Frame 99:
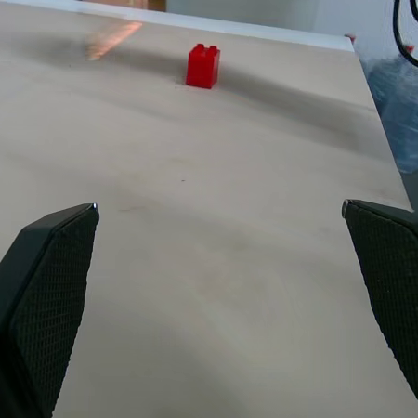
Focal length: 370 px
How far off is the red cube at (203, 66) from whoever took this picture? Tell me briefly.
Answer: In camera coordinates, the red cube at (203, 66) has a depth of 41.8 cm.
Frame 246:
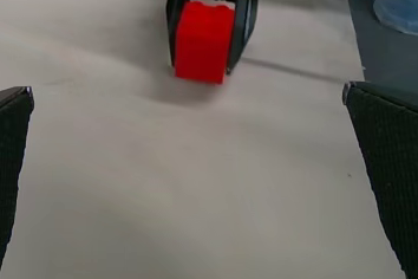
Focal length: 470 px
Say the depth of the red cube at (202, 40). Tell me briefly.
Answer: The depth of the red cube at (202, 40) is 27.3 cm.
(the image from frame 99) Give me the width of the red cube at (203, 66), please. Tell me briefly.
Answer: Width-wise, the red cube at (203, 66) comes in at 3.5 cm.
